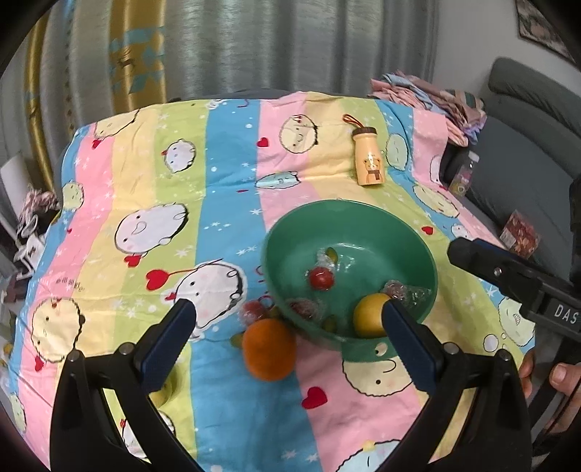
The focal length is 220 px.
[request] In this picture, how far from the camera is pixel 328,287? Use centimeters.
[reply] 27.6 centimeters
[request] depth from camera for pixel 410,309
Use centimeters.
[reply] 21.8 centimeters
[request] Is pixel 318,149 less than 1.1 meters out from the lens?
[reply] yes
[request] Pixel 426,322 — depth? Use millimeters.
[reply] 246 millimeters
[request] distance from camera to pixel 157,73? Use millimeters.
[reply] 573 millimeters
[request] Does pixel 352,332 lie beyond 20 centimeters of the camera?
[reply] yes
